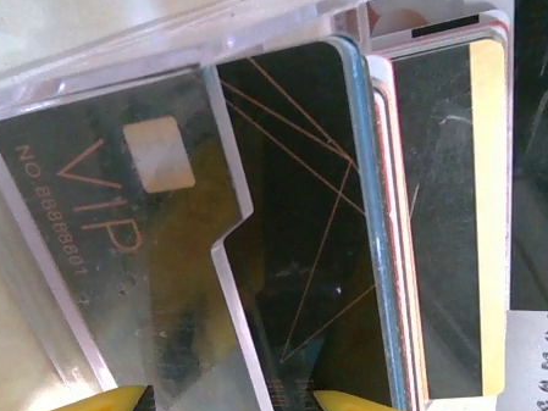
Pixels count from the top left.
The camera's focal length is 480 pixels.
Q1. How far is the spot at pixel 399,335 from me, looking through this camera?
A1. 83 mm

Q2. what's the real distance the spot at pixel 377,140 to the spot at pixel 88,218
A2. 48 mm

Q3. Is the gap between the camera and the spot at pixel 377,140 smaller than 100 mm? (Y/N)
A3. Y

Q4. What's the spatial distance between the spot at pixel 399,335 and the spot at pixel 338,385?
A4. 14 mm

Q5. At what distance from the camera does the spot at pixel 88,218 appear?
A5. 80 mm

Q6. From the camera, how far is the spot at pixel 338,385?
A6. 85 mm

